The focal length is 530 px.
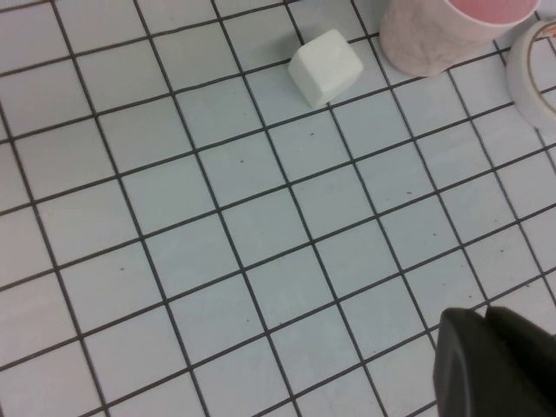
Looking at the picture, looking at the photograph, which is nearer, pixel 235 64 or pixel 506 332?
pixel 506 332

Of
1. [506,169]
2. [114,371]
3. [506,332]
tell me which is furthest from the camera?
[506,169]

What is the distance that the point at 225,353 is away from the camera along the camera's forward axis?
1.078 feet

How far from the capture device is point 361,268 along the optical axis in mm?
365

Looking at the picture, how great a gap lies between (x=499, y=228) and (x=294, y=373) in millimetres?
195

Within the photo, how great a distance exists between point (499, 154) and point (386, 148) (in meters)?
0.10

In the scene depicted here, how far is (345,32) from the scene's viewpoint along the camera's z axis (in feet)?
1.32

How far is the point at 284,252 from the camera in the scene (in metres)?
0.35

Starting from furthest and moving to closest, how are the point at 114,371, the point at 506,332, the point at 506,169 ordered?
the point at 506,169 > the point at 114,371 > the point at 506,332

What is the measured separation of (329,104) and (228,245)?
0.425ft

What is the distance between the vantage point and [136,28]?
1.176 feet

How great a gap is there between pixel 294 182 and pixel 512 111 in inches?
8.04

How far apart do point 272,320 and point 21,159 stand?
18.2cm

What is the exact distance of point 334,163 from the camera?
375mm

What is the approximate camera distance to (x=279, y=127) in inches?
14.51

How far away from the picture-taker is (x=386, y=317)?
36.3cm

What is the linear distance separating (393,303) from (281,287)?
0.266 ft

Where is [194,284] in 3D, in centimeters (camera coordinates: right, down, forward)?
(-5.3, 4.4, 32.8)

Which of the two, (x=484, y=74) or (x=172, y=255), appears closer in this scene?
(x=172, y=255)

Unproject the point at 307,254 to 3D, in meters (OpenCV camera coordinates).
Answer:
(0.019, 0.027, 0.352)

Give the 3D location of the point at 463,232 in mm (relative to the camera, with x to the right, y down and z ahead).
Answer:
(137, 14, 396)

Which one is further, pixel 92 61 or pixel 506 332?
pixel 92 61

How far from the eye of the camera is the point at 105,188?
32.4cm
